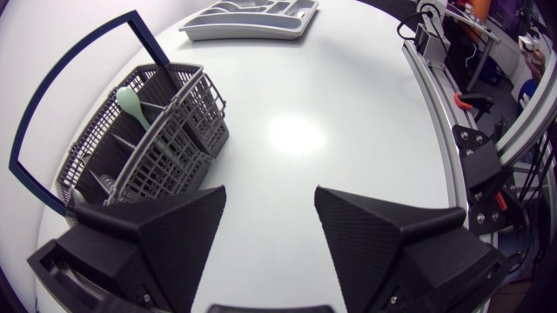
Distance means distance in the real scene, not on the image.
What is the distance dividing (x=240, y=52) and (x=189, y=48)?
0.612ft

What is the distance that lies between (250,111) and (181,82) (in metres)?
0.118

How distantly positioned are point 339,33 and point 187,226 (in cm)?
51.9

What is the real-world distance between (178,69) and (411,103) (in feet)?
1.193

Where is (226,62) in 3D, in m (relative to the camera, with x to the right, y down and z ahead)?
(-0.096, -0.175, 0.402)

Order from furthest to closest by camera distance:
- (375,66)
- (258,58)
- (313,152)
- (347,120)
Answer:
1. (258,58)
2. (375,66)
3. (347,120)
4. (313,152)

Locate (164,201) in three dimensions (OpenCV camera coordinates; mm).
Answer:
(-40, 23, 65)

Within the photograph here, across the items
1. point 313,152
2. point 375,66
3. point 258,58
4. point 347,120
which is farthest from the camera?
point 258,58

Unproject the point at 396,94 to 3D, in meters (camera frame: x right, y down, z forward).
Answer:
(0.223, -0.084, 0.291)

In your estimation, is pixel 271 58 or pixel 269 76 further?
pixel 271 58

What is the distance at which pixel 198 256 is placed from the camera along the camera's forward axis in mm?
71

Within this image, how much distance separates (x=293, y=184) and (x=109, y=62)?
2.413 ft

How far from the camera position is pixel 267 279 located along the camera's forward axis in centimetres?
17.3

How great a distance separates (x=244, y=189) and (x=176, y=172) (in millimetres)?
85

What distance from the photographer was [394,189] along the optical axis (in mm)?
206

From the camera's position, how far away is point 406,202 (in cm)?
19.4

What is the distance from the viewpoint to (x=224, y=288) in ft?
0.559

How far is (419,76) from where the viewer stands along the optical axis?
0.294m

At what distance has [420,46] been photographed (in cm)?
29.2

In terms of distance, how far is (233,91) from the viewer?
0.340 meters

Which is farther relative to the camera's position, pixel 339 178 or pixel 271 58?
pixel 271 58

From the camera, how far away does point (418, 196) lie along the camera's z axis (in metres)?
0.194

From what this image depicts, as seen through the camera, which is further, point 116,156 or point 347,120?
point 347,120
